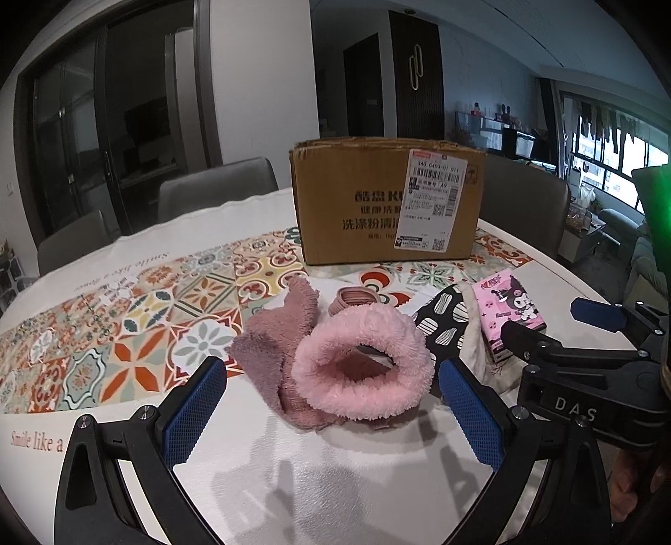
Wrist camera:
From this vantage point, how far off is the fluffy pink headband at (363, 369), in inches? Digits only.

7.0

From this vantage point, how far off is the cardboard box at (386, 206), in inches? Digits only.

11.1

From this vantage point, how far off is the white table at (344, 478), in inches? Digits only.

5.0

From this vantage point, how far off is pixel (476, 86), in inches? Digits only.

83.5

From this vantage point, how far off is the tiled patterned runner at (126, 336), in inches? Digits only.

9.4

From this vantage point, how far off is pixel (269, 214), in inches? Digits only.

20.7

